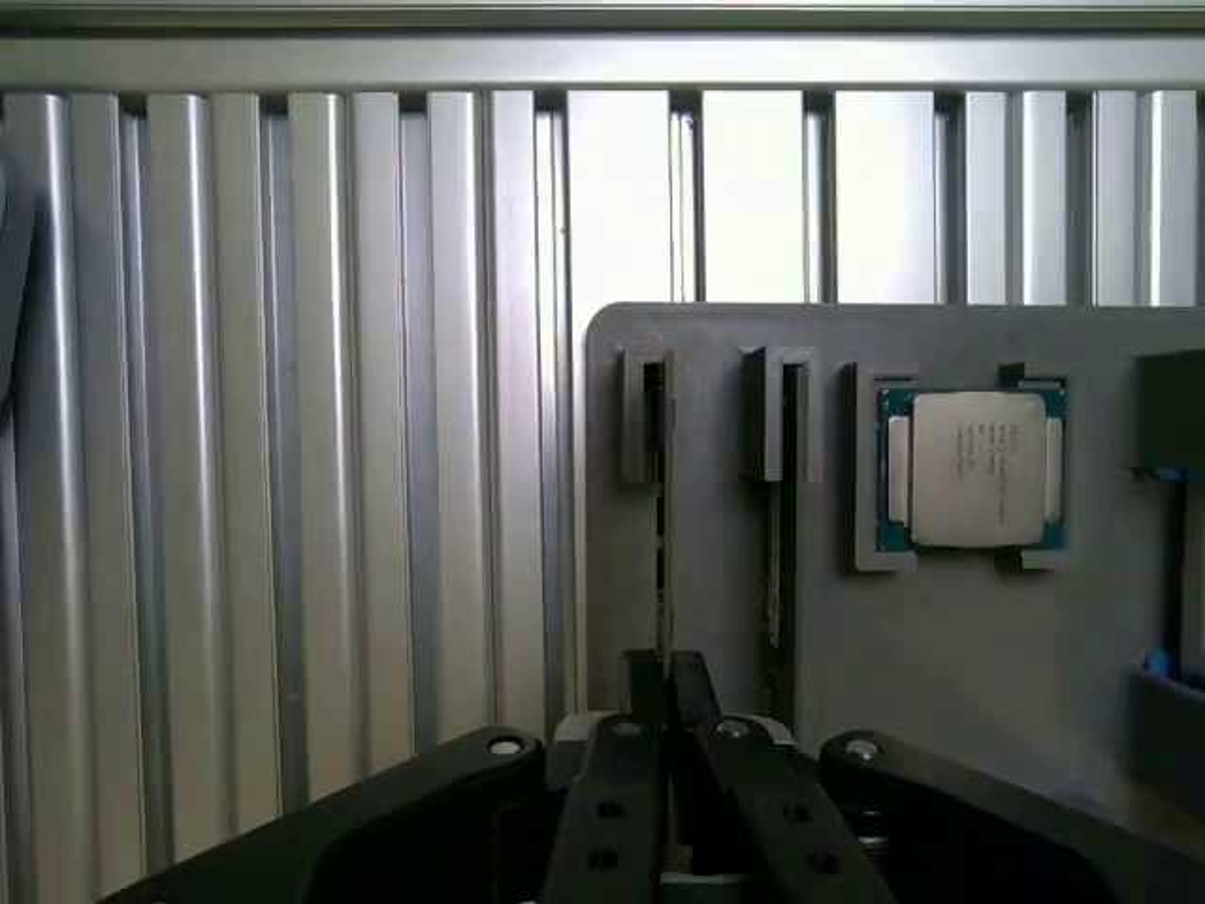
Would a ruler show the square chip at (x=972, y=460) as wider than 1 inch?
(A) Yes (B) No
(A)
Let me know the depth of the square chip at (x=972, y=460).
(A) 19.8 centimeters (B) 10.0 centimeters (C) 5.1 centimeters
(A)
